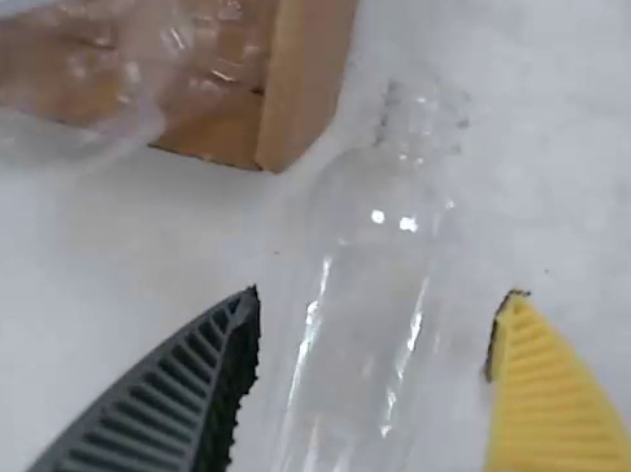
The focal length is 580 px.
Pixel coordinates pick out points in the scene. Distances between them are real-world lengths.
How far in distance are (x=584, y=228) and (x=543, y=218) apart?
0.035 ft

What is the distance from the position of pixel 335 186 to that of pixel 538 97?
6.0 centimetres

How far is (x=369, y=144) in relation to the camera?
166 mm

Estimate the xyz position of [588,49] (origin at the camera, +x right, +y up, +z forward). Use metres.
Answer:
(0.065, 0.044, 0.140)

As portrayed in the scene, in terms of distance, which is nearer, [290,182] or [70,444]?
[70,444]

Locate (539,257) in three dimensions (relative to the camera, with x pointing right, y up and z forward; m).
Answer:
(0.061, -0.006, 0.161)

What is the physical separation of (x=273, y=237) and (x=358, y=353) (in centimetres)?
5.0

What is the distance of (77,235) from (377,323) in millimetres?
126

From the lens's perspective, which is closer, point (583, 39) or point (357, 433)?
point (583, 39)

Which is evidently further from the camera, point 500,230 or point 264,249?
point 264,249

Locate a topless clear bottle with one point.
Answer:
[365,310]

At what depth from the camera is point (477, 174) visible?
0.517 ft

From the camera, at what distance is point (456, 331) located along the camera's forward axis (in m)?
0.177

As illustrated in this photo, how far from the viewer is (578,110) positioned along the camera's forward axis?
0.477 feet

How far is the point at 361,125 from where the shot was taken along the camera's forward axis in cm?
16.5

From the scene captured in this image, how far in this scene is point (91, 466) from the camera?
84 mm

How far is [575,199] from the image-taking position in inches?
6.03

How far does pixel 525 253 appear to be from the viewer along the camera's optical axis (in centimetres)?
16.2
